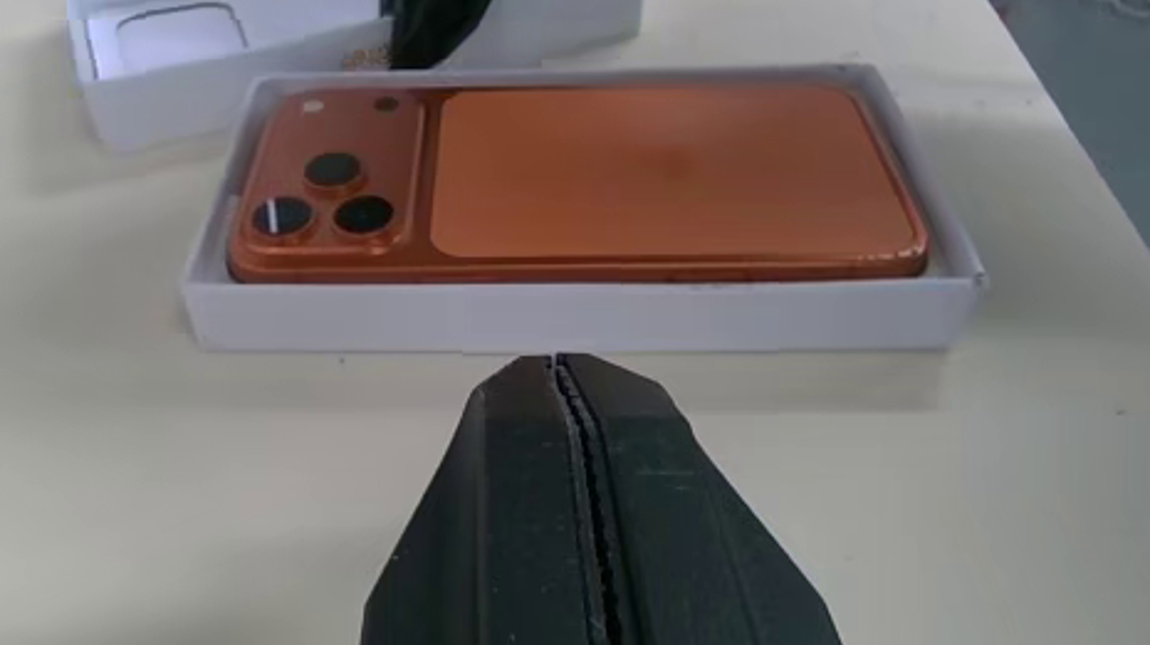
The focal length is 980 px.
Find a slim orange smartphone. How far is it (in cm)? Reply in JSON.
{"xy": [812, 208], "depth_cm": 22.0}
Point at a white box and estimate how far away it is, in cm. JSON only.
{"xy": [822, 315], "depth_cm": 21.2}
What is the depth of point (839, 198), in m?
0.223
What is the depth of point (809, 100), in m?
0.252
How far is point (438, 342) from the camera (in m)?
0.222
